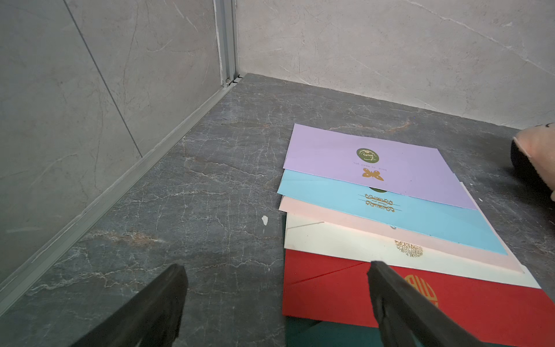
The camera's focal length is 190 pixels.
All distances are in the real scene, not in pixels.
distance the spot at (437, 23) to the spot at (442, 127):
17.3 cm
depth diff the spot at (437, 23) - the spot at (436, 231):
14.3 cm
camera range to the spot at (53, 66):
18.9 cm
depth to the spot at (439, 317):
6.1 cm
the spot at (438, 121) depth value:
36.7 cm
greater camera distance (the spot at (273, 159), the spot at (442, 127)):
the spot at (442, 127)
Euclidean the spot at (273, 159)–the spot at (436, 231):
19.3 cm
